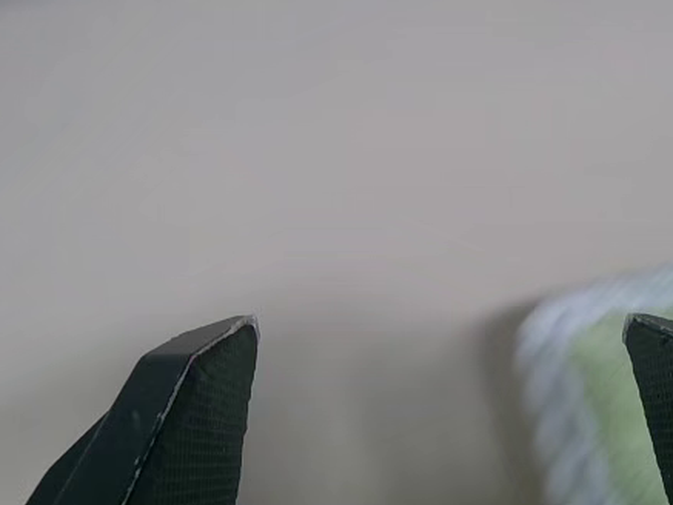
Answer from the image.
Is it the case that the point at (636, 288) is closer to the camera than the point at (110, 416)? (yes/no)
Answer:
No.
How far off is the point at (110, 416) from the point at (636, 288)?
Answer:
About 0.131 m.
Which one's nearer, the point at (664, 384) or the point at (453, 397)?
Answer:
The point at (664, 384).
